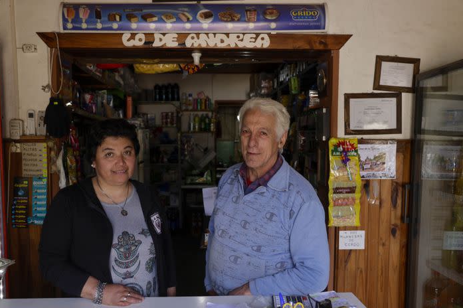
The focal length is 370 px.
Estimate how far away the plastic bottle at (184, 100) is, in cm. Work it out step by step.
Edges: (183, 92), (183, 110)
Physical size ≈ 35.5 cm
Size in pixels = 110 − 92 = 18 px
Depth = focal length × physical size / size in pixels = 370 × 35.5 / 18 = 729.7 cm
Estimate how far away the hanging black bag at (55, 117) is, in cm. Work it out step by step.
Edges: (59, 97), (55, 138)
Physical size ≈ 29.9 cm
Size in pixels = √((59 − 55)² + (138 − 97)²) = 41 px
Depth = focal length × physical size / size in pixels = 370 × 29.9 / 41 = 269.8 cm
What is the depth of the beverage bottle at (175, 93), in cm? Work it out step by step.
Edges: (174, 82), (175, 101)
Physical size ≈ 36.3 cm
Size in pixels = √((175 − 174)² + (101 − 82)²) = 19 px
Depth = focal length × physical size / size in pixels = 370 × 36.3 / 19 = 706.9 cm
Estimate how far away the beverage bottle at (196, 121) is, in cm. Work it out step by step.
Edges: (197, 113), (196, 132)
Physical size ≈ 36.0 cm
Size in pixels = √((197 − 196)² + (132 − 113)²) = 19 px
Depth = focal length × physical size / size in pixels = 370 × 36.0 / 19 = 701.1 cm
